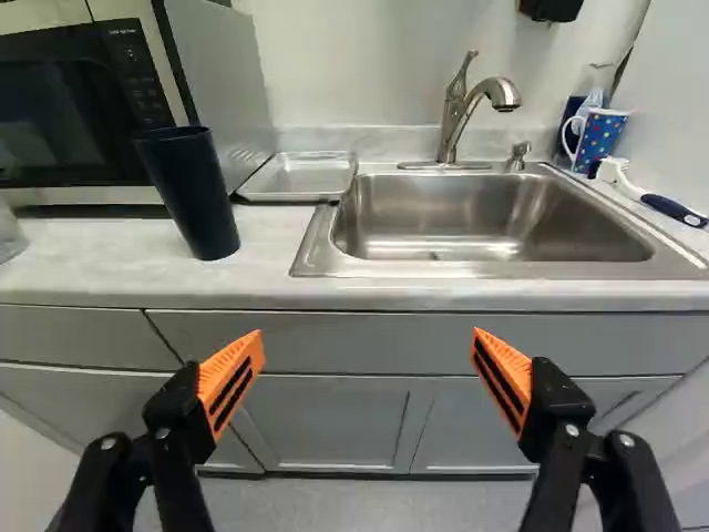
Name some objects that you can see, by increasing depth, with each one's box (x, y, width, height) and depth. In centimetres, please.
- dark blue cup: [133, 126, 107, 134]; 31.1 cm
- gray cabinet: [147, 310, 562, 67]; 42.0 cm
- gray cabinet: [234, 375, 198, 98]; 60.1 cm
- blue patterned mug: [562, 108, 69, 67]; 61.8 cm
- gray cabinet: [411, 377, 265, 97]; 62.0 cm
- metal faucet: [399, 50, 123, 120]; 63.5 cm
- stainless steel sink: [291, 164, 415, 114]; 72.8 cm

